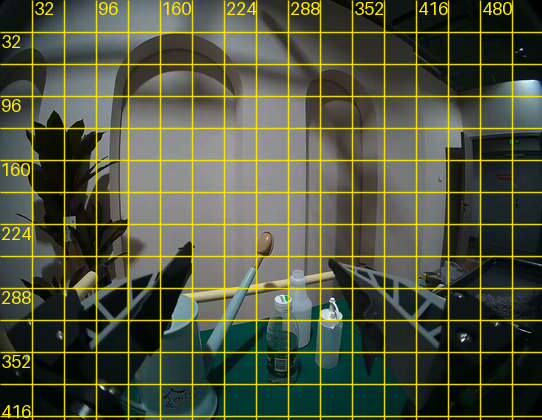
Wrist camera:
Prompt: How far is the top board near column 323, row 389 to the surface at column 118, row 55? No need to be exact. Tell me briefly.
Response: Approximately 1772 mm.

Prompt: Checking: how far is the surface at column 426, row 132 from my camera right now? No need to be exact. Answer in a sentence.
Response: It's 2574 mm away.

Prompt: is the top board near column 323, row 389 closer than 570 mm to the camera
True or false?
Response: True

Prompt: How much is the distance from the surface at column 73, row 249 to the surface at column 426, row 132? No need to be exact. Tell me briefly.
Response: About 3879 mm, straight-line.

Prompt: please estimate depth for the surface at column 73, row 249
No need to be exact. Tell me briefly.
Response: Maybe 919 mm.

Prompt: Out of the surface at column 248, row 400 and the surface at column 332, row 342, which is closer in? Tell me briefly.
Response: Going with the surface at column 248, row 400.

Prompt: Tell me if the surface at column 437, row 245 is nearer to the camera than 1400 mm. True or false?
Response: False

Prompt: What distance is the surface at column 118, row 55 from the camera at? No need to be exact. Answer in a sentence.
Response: That's 1019 mm.

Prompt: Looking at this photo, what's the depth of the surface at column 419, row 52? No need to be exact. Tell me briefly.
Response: 2247 mm or so.

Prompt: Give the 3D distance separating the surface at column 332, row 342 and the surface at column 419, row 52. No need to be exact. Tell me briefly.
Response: Somewhere around 3631 mm.

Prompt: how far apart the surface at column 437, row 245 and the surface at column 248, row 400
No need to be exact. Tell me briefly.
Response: Approximately 3643 mm.

